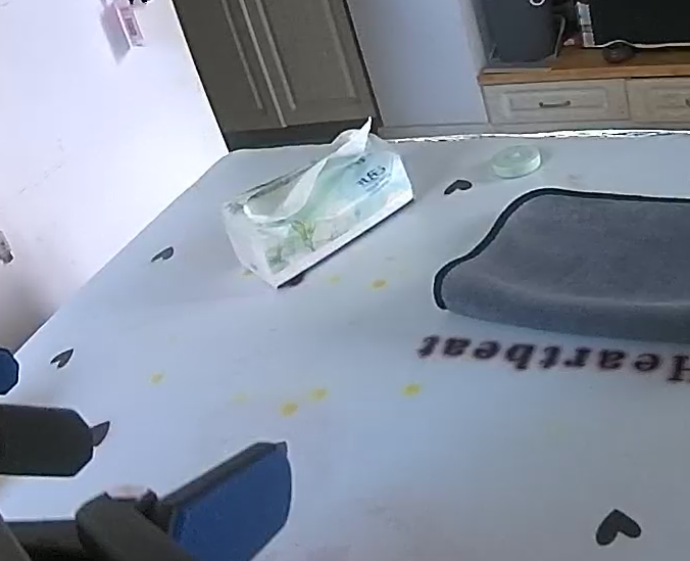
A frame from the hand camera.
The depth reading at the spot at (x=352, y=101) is 285.2 centimetres.
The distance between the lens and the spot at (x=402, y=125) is 278.9 centimetres.
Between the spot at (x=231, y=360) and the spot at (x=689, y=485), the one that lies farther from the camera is the spot at (x=231, y=360).
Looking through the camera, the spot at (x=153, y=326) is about 76.7 centimetres away.
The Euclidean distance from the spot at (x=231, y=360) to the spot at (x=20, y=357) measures 31.4 centimetres.
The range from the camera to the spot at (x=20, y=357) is 81.7 centimetres.
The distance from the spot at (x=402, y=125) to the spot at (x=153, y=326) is 215.3 centimetres.
